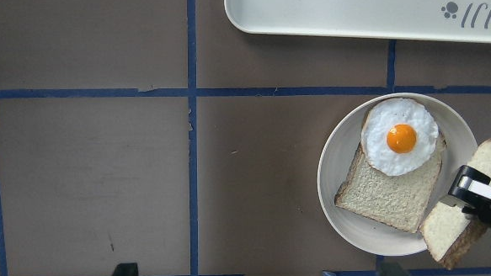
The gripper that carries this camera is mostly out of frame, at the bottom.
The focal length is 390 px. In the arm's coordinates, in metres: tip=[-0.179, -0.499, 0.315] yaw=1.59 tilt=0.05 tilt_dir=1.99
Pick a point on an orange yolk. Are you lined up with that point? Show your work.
Orange yolk: at (400, 138)
Spot straight below the gripper: (225, 155)
Offset right in the image: about 0.198 m
Offset up in the image: about 0.020 m
Image right, in the arm's axes = (cos(yaw), sin(yaw)) = (cos(1.59), sin(1.59)) = (-0.019, 1.000)
Image up, in the arm's axes = (-sin(yaw), cos(yaw)) = (-1.000, -0.019)
Move = offset right * image right + offset up * image up = 0.198 * (-0.019, 1.000) + 0.020 * (-1.000, -0.019) = (-0.024, 0.198) m
Target = tip + move = (-0.179, -0.499) + (-0.024, 0.198) = (-0.203, -0.301) m
Length of the move = sqrt((-0.024)^2 + 0.198^2) = 0.199 m
Lined up (within 0.02 m)? 0.199 >= 0.02, so no
